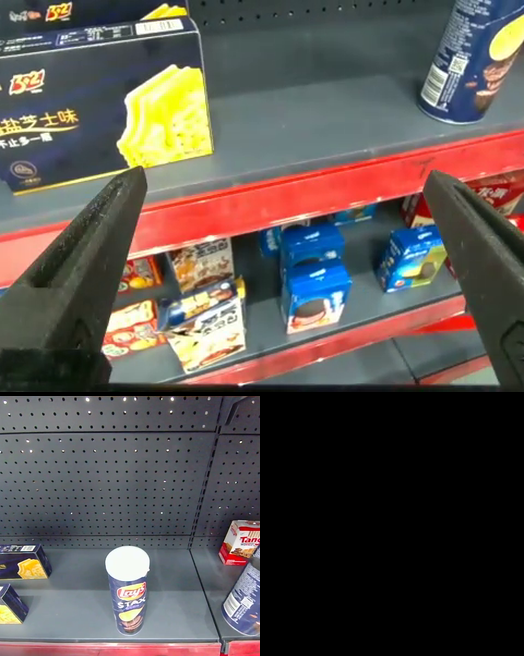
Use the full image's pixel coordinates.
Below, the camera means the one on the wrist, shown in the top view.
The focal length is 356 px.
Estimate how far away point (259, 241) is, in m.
0.71
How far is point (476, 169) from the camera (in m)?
0.34
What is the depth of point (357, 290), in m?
0.65
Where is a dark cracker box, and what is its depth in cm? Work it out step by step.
Location: (71, 103)
Edge pixels: (60, 32), (78, 180)
Size in the image = √((78 − 60)² + (180 − 32)²) = 149 px
Real size ≈ 10.6 cm
Distance from the camera = focal length × real size ÷ size in the image = 356 × 10.6 ÷ 149 = 25.3 cm
